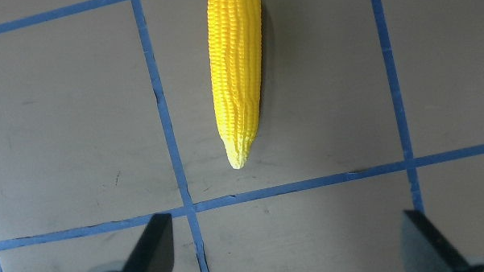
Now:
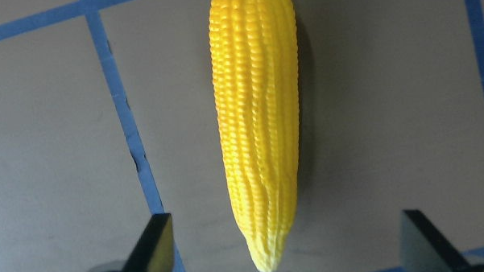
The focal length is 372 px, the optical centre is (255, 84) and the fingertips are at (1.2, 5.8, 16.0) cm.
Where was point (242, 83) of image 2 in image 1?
[224, 39]
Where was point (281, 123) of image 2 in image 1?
[247, 65]
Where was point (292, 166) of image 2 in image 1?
[254, 95]
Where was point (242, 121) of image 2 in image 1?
[224, 62]
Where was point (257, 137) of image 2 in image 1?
[232, 72]
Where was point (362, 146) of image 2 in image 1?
[305, 91]
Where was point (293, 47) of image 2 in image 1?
[257, 20]
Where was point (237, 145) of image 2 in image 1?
[220, 77]
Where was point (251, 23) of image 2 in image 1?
[231, 3]
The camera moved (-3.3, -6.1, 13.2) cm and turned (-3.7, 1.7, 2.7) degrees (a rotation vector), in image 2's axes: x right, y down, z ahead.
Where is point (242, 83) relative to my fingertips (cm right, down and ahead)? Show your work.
In image 1: (224, 39)
Lens distortion: small
With the camera's turn undone = (224, 39) rotated by (3.7, -1.7, -2.7) degrees = (210, 16)
Parallax in y = 16 - 83 = -67 px
Pixels from centre = 16 - 84 = -68 px
Depth = (focal length · move down - pixels from centre · move ahead) / parallax = (372 · (-6.1) - (-68) · 13.2) / (-67) = (-2269.2 - (-897.6)) / (-67) = -1371.6 / (-67) = 20.5 cm
Right of the camera = (x - centre x) · depth / focal length = (242 - 255) · 20.5 / 372 = -0.7 cm
Down from the camera = (y - centre y) · depth / focal length = (83 - 84) · 20.5 / 372 = -0.1 cm
Offset = (right, down, depth) - fingertips = (-0.7, -0.1, 20.5) - (1.2, 5.8, 16.0) = (-1.9, -5.9, 4.5) cm
If I closed now, would that point be between the fingertips? no
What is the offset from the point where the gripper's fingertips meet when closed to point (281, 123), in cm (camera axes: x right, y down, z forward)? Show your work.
In image 1: (247, 65)
Lens distortion: small
With the camera's turn undone = (247, 65) rotated by (3.7, -1.7, -2.7) degrees = (234, 41)
Parallax in y = 41 - 123 = -82 px
Pixels from centre = 41 - 84 = -43 px
Depth = (focal length · move down - pixels from centre · move ahead) / parallax = (372 · (-6.1) - (-43) · 13.2) / (-82) = (-2269.2 - (-567.6)) / (-82) = -1701.6 / (-82) = 20.8 cm
Right of the camera = (x - centre x) · depth / focal length = (281 - 255) · 20.8 / 372 = 1.5 cm
Down from the camera = (y - centre y) · depth / focal length = (123 - 84) · 20.8 / 372 = 2.2 cm
Offset = (right, down, depth) - fingertips = (1.5, 2.2, 20.8) - (1.2, 5.8, 16.0) = (0.3, -3.6, 4.8) cm
If I closed now, would that point be between the fingertips? no
